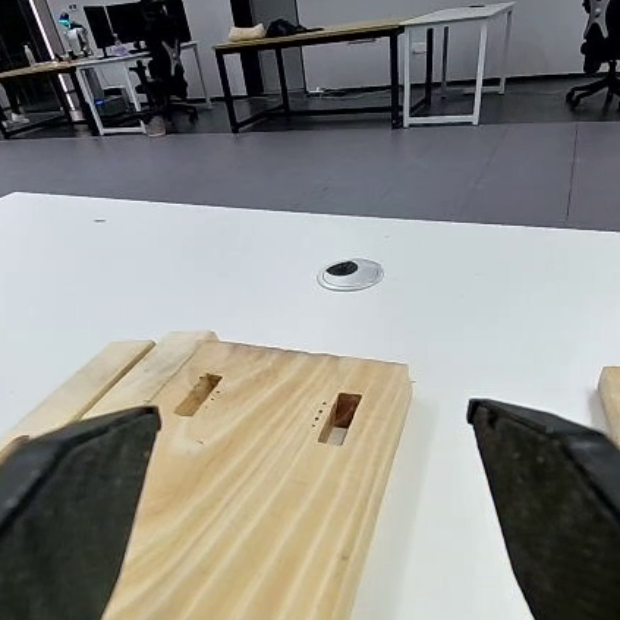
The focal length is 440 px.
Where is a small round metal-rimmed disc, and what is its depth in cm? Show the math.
Location: (352, 274)
Endpoints: (318, 274), (383, 274)
Size in the image = 383 − 318 = 65 px
Real size ≈ 5.6 cm
Distance from the camera = focal length × real size / size in the image = 440 × 5.6 / 65 = 37.9 cm
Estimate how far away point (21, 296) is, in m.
0.432
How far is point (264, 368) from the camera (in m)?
0.256
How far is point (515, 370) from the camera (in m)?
0.265
